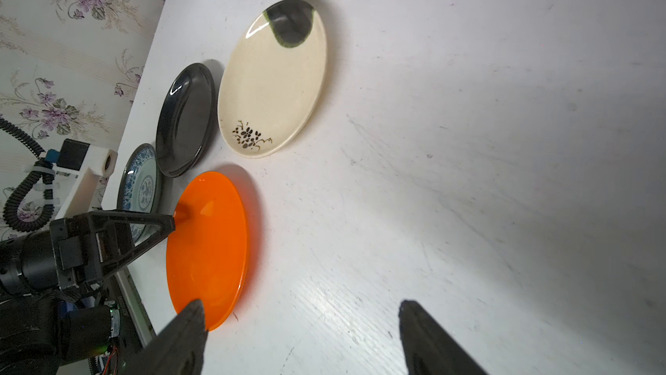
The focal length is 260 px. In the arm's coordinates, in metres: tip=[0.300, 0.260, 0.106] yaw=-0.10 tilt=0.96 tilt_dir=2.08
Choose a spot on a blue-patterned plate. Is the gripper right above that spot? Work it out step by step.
Blue-patterned plate: pixel (140, 182)
Spot straight below the gripper: (394, 280)
Offset right in the image ≈ -0.420 m
Offset up in the image ≈ 0.115 m
Image right, in the arm's axes = (cos(yaw), sin(yaw)) = (cos(-0.10), sin(-0.10)) = (0.995, -0.100)
Image up, in the arm's axes = (-sin(yaw), cos(yaw)) = (0.100, 0.995)
Move = offset right · image right + offset up · image up = -0.420 · (0.995, -0.100) + 0.115 · (0.100, 0.995) = (-0.406, 0.156) m
Target = tip + move = (0.300, 0.260) + (-0.406, 0.156) = (-0.106, 0.416) m
Length of the move = √((-0.406)² + 0.156²) = 0.435 m
Lined up (within 0.02 m)? 0.435 ≥ 0.02, so no
